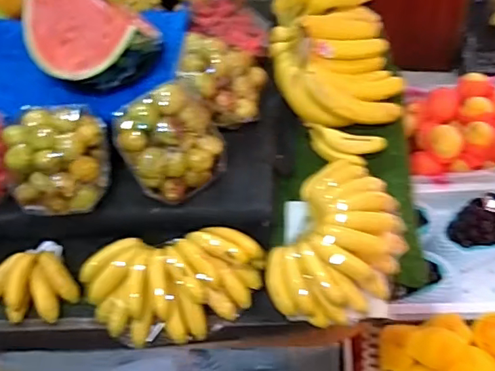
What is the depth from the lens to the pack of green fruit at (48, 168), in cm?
74.5
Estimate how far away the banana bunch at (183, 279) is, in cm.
73.1
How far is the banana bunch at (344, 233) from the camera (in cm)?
75.1
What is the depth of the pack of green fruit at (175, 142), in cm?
74.8
